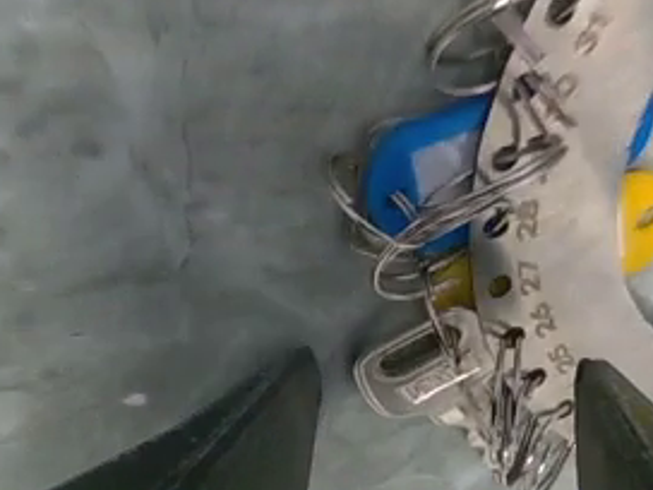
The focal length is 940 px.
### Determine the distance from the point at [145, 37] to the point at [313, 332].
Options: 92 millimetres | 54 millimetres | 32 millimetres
54 millimetres

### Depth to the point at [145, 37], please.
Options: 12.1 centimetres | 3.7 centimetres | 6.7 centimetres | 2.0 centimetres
12.1 centimetres

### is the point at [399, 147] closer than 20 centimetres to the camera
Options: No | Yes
Yes

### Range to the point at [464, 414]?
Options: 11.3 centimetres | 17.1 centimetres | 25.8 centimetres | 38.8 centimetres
17.1 centimetres

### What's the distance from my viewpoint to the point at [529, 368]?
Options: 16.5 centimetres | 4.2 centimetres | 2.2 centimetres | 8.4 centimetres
16.5 centimetres

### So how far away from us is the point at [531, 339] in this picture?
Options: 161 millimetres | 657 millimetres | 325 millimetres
161 millimetres

